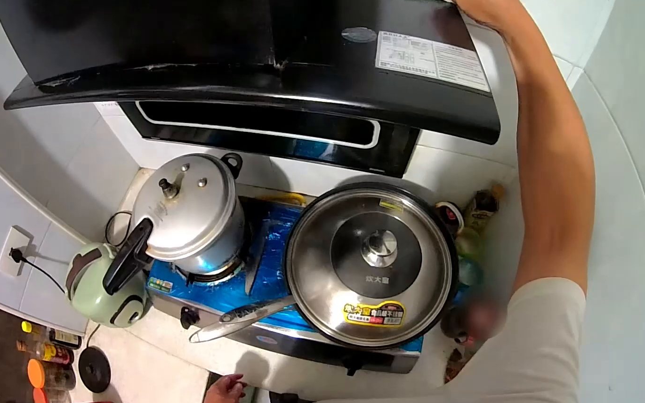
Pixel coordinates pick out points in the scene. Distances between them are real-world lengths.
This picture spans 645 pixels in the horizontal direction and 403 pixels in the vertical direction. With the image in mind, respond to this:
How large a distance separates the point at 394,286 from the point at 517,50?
47.3cm

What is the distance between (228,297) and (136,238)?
0.866 ft

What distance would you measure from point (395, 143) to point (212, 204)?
1.206 ft

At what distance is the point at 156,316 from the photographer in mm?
688

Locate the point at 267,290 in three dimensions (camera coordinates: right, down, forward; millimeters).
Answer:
(-127, 207, 642)

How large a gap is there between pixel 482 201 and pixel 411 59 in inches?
22.17

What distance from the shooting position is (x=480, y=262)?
0.68 metres

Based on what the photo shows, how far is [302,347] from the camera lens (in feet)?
1.94

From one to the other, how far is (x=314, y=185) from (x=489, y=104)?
63.1cm

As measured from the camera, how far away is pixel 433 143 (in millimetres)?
596

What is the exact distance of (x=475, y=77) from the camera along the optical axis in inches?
7.23

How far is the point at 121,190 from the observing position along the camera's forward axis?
0.88 m

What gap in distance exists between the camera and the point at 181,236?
48.1cm

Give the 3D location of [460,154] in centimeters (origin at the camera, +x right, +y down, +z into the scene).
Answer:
(31.6, -10.9, 60.7)

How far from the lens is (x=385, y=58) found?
19.1cm

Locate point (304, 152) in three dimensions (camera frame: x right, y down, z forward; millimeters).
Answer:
(-52, -142, 825)

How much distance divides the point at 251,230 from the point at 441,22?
621 millimetres

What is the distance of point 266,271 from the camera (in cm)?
66.1
